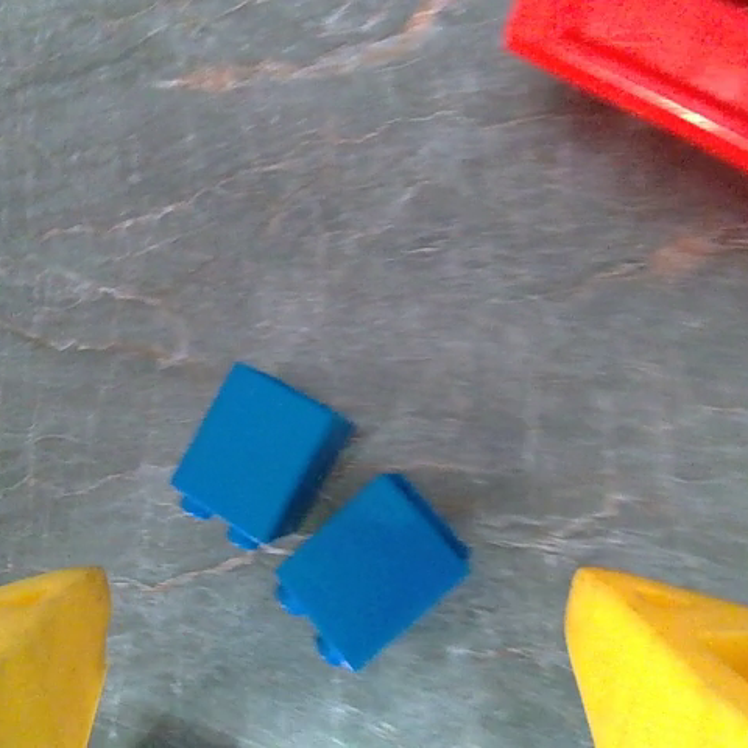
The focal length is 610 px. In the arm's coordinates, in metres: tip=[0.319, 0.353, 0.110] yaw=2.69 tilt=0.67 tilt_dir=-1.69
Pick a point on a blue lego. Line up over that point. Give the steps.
Blue lego: at (382, 561)
Going straight down, the gripper lands at: (399, 553)
Offset right in the image ≈ -0.004 m
Offset up in the image ≈ -0.002 m
Image right, in the arm's axes = (cos(yaw), sin(yaw)) = (cos(2.69), sin(2.69)) = (-0.900, 0.436)
Image up, in the arm's axes = (-sin(yaw), cos(yaw)) = (-0.436, -0.900)
Move = offset right × image right + offset up × image up = -0.004 × (-0.900, 0.436) + (-0.002) × (-0.436, -0.900) = (0.004, 0.000) m
Target = tip + move = (0.319, 0.353) + (0.004, 0.000) = (0.323, 0.353) m
Distance to move = √(0.004² + 0.000²) = 0.004 m
Lined up before moving (within 0.02 m)? 0.004 < 0.02, so yes
